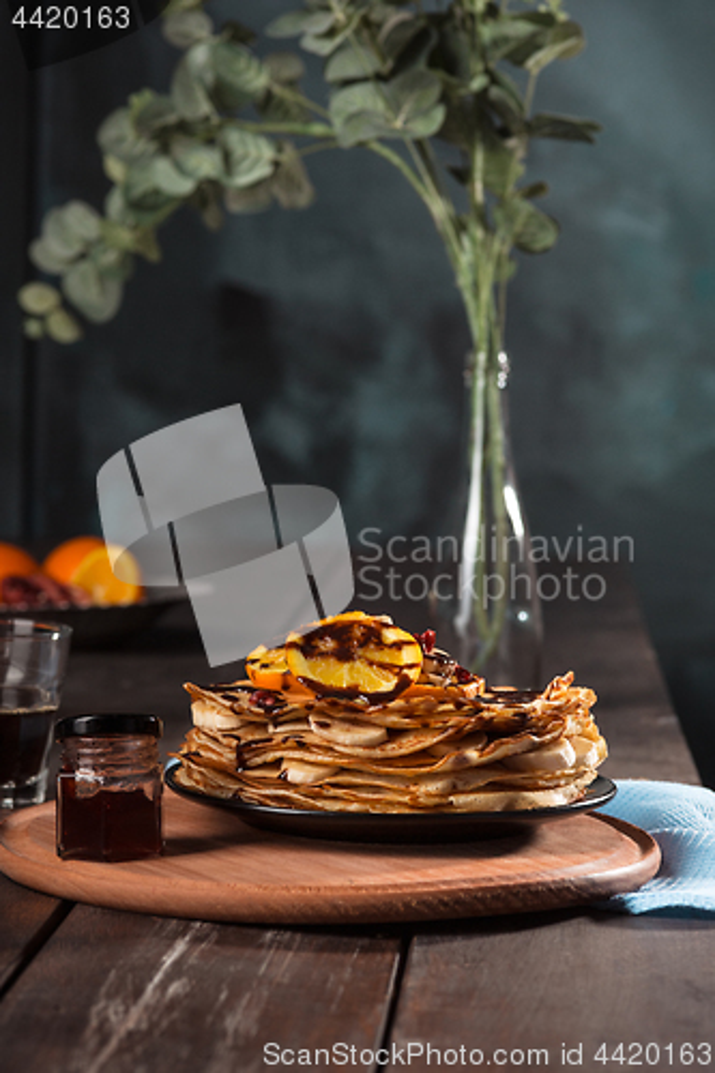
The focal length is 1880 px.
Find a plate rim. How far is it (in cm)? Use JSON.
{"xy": [396, 818], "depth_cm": 87.9}
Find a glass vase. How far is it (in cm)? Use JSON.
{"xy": [492, 550], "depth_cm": 133.9}
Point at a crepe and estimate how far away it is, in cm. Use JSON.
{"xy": [396, 745], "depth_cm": 89.9}
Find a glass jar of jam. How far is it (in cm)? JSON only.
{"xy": [110, 788], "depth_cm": 88.0}
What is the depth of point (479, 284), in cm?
144.8
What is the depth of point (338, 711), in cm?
91.3
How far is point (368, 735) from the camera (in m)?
0.90
